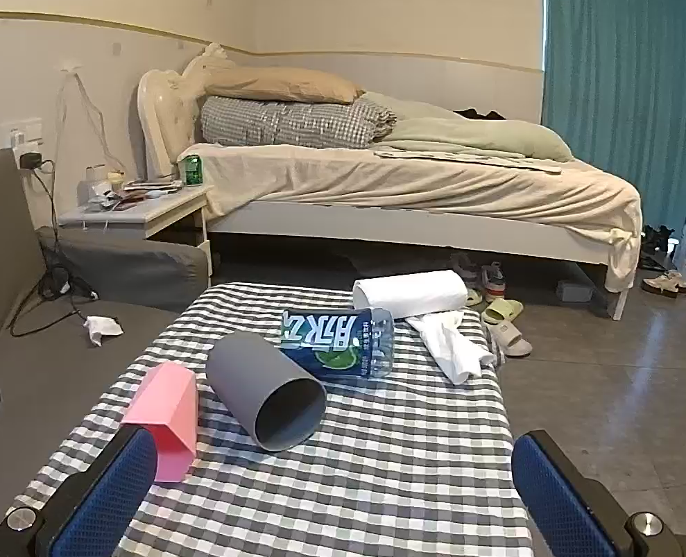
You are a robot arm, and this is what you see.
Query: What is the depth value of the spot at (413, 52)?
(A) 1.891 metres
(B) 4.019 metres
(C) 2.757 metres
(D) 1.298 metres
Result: C
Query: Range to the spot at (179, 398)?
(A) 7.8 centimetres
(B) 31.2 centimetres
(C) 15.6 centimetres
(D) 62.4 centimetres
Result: B
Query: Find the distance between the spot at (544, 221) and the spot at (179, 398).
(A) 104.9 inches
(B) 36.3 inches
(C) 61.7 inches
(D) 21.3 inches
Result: C
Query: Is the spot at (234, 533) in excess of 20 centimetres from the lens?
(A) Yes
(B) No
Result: A
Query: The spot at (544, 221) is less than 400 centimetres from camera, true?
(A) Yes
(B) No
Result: A
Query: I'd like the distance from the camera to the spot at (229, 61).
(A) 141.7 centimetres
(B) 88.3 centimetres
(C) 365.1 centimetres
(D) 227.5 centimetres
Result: D
